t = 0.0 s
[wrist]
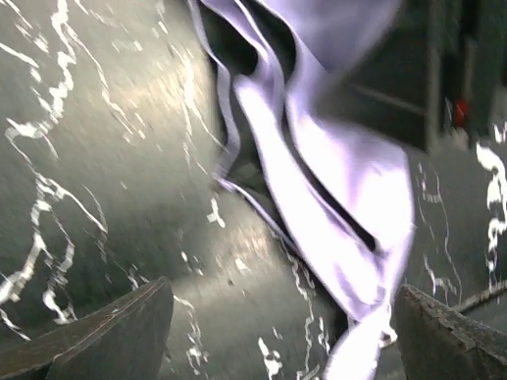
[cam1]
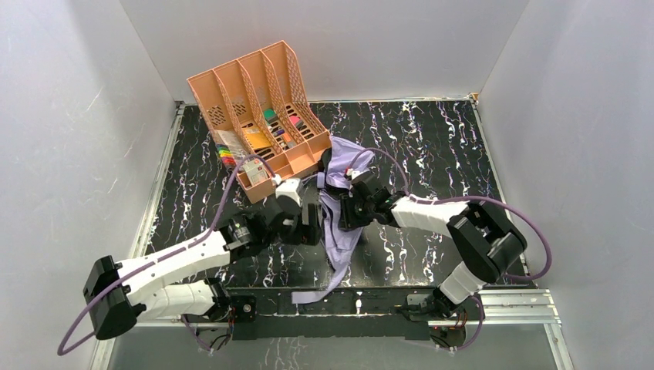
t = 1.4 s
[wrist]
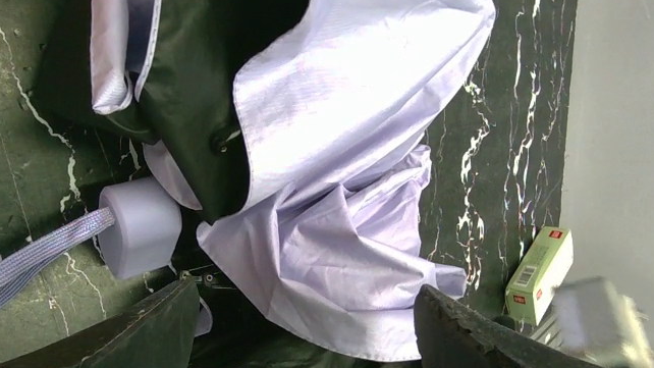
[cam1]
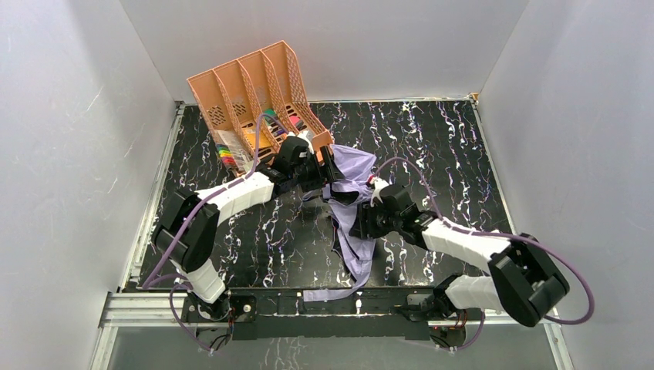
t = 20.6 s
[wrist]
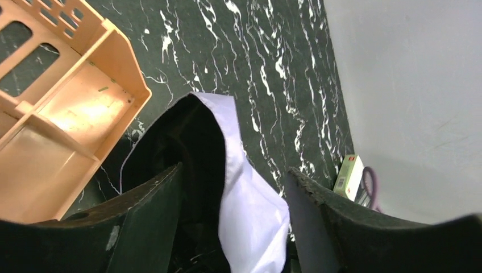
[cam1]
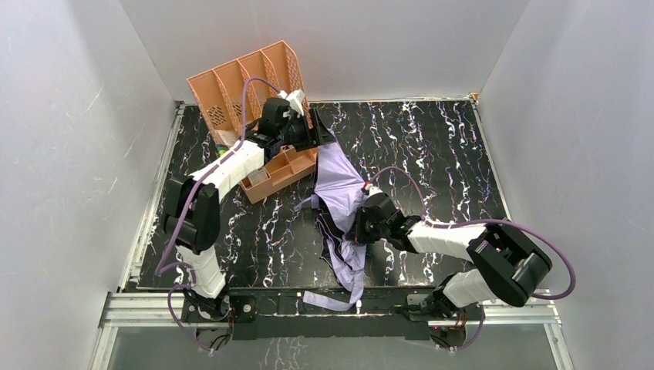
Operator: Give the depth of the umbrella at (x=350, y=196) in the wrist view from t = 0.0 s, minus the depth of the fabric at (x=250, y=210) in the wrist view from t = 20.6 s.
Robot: 3.0in.
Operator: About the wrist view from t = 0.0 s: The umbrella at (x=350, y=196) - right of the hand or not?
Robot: Yes.
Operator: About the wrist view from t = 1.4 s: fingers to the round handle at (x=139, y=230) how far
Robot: About 2.6in.
